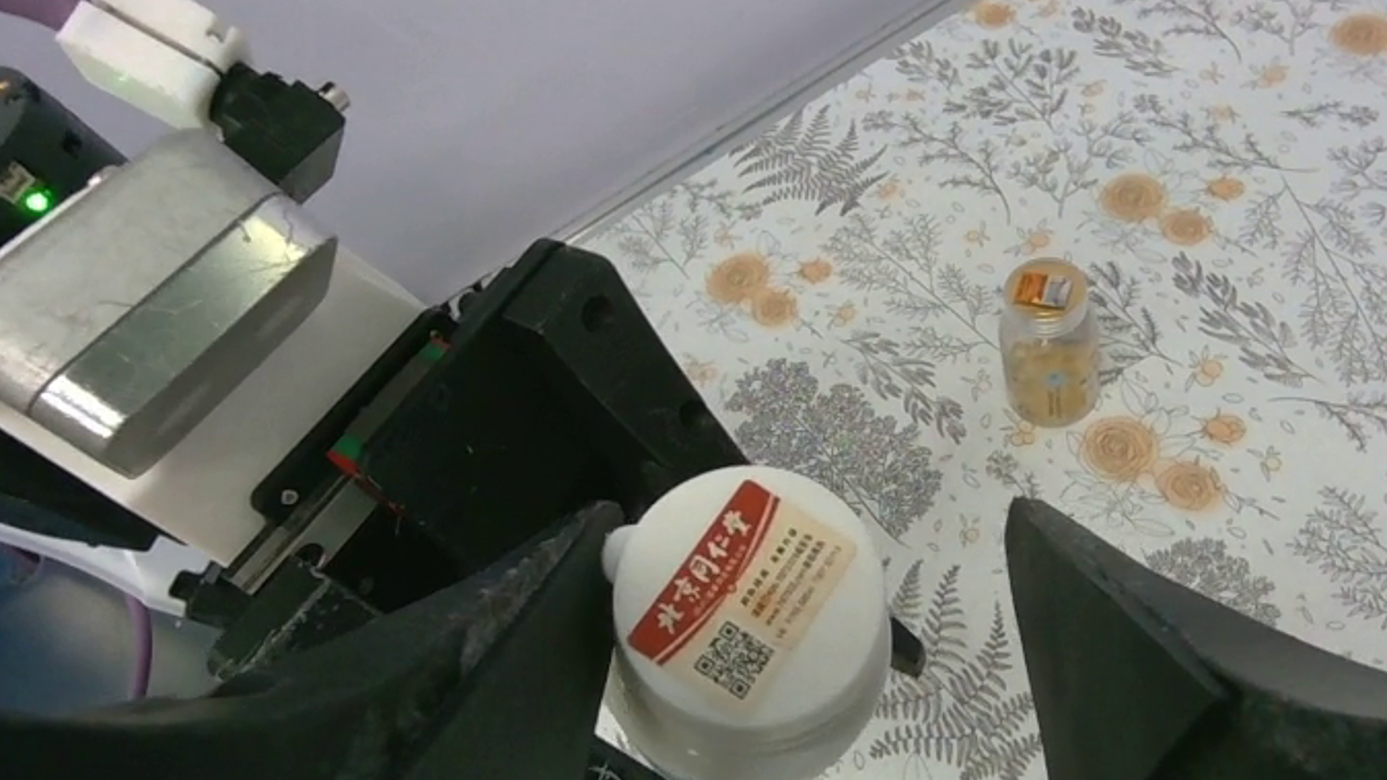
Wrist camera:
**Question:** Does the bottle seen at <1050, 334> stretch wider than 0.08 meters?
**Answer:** no

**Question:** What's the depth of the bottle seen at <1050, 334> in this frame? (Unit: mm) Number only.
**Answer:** 432

